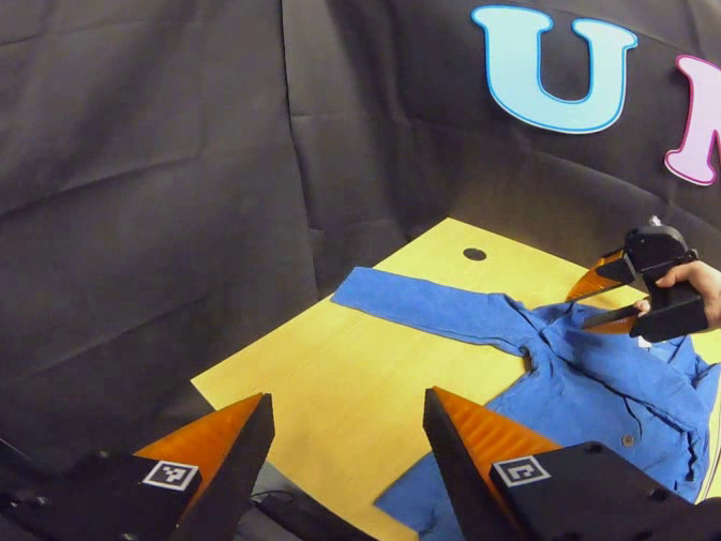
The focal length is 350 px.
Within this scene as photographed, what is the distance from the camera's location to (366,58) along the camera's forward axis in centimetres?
62.4

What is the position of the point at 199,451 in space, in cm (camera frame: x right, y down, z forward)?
(-5.2, 6.7, 8.8)

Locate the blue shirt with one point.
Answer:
(600,394)

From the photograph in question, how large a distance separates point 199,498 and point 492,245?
734mm

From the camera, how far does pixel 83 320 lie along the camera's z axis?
536 mm

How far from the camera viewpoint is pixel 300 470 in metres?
0.354

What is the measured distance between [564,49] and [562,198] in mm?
336

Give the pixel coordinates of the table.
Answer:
[345,374]

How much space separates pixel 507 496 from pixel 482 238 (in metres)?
0.723

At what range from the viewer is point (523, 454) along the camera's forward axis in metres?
0.085

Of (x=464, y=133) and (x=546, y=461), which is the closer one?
(x=546, y=461)

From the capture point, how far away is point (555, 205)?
60.8 centimetres

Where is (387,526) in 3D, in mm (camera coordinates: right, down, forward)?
(36, 333, 288)

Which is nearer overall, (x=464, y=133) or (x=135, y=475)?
(x=135, y=475)

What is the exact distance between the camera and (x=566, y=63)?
0.403 meters

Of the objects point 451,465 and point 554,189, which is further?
point 554,189

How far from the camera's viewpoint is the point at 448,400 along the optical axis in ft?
0.434

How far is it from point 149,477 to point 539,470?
0.105m

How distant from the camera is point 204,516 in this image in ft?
0.194
